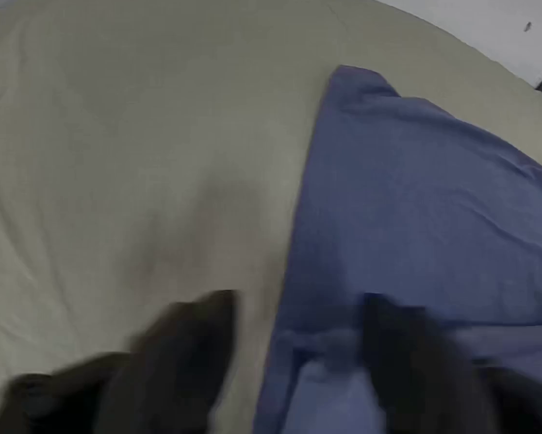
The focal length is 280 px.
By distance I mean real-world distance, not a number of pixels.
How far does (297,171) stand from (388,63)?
281 millimetres

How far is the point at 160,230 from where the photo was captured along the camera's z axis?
0.17 meters

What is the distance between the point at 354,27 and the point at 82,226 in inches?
19.69

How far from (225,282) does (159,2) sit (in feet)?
1.42

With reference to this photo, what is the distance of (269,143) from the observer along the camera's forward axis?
0.22 metres

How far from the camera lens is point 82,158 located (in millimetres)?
183

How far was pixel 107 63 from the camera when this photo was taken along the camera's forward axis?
235mm

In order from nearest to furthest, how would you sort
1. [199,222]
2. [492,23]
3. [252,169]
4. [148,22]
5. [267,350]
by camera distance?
[267,350], [199,222], [252,169], [148,22], [492,23]

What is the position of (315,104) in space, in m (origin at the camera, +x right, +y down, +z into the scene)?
(0.043, -0.111, 0.253)

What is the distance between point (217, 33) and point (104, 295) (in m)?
0.31

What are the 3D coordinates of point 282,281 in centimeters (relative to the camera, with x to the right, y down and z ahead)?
(0.7, 4.1, 17.1)

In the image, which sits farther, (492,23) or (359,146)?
(492,23)

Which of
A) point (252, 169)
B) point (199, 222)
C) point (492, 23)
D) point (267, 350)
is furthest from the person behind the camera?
point (492, 23)

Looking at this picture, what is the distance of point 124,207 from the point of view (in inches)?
6.85

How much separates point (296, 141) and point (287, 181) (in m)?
0.04

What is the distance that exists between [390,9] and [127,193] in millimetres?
803

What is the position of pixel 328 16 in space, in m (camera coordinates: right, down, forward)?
(0.097, -0.361, 0.400)

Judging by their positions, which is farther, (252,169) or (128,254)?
(252,169)

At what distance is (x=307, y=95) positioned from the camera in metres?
0.26

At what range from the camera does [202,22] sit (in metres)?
0.30

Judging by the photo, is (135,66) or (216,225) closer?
(216,225)

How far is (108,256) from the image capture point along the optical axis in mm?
158

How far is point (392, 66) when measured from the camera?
34.0 cm
